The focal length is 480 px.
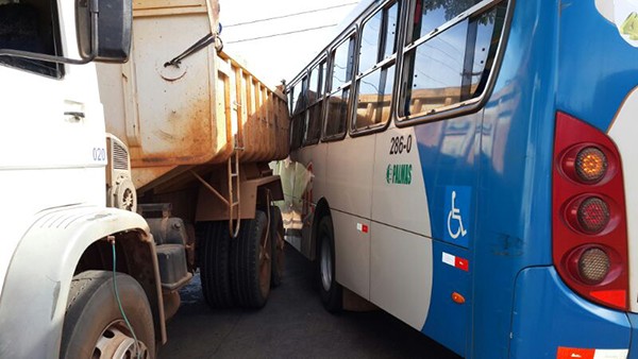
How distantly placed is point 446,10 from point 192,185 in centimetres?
285

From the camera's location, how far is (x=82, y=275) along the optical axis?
2.09 m

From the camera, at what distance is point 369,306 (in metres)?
4.58

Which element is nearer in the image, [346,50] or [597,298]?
[597,298]

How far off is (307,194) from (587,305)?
4610 millimetres

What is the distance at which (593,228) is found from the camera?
6.43 feet

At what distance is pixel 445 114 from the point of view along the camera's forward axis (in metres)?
2.67

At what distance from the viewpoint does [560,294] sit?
1.97m

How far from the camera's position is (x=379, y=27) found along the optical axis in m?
3.92

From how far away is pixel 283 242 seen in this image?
6.89 metres

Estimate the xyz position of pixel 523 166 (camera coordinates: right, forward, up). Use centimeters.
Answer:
(85, 203, 6)

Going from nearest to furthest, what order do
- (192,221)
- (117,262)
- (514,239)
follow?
(514,239), (117,262), (192,221)

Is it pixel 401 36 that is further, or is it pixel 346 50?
pixel 346 50

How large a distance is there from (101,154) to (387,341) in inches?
119

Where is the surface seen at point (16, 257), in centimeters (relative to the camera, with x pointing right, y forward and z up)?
(-105, 169, -27)

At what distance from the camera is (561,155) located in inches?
77.0

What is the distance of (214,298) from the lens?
5102mm

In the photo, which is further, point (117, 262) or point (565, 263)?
point (117, 262)

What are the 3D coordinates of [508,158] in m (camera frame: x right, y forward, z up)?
(0.83, 2.12, 0.09)

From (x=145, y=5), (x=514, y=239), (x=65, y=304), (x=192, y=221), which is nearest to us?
(x=65, y=304)

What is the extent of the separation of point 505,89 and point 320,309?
3.72m

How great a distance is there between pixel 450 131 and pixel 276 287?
4.20 metres

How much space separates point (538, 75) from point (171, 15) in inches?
93.3
